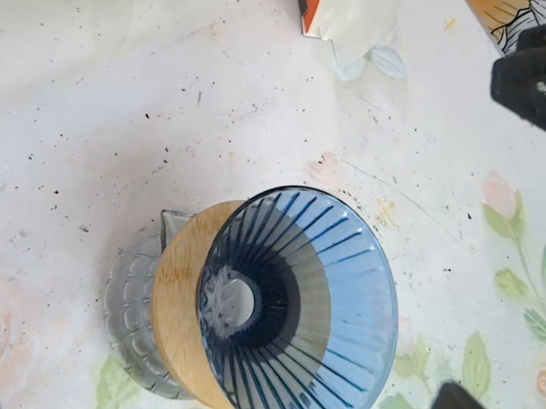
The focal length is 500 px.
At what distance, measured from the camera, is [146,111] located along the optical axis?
14.94 inches

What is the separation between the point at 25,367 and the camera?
314 mm

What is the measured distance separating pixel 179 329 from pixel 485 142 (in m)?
0.408

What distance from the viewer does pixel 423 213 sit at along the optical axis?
1.584 ft

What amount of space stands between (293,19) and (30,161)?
0.265 metres

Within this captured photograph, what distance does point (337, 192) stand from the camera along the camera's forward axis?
445mm

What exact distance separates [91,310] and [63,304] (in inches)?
0.72

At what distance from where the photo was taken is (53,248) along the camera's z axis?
332mm

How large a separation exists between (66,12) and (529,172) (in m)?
0.481

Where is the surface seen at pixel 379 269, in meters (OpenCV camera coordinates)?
(0.048, 0.027, 0.249)

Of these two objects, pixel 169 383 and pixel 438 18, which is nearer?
pixel 169 383

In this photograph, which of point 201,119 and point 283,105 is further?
point 283,105

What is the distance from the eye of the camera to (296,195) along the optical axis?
0.769 feet

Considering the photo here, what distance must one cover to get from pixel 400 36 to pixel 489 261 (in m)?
0.222

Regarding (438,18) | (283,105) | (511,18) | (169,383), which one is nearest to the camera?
(169,383)

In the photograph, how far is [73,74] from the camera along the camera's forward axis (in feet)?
1.175

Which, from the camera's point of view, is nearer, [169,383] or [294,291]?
[294,291]

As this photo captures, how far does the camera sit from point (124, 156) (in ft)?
1.198

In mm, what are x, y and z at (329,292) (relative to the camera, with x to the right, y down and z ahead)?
(26, 40, 266)

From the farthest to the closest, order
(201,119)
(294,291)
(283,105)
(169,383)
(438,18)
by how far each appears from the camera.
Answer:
(438,18) > (283,105) > (201,119) > (169,383) > (294,291)

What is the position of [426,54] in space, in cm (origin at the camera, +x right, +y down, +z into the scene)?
(15.8, -14.9, 53.1)

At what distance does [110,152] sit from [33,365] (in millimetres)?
140

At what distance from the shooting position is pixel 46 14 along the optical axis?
0.357 m
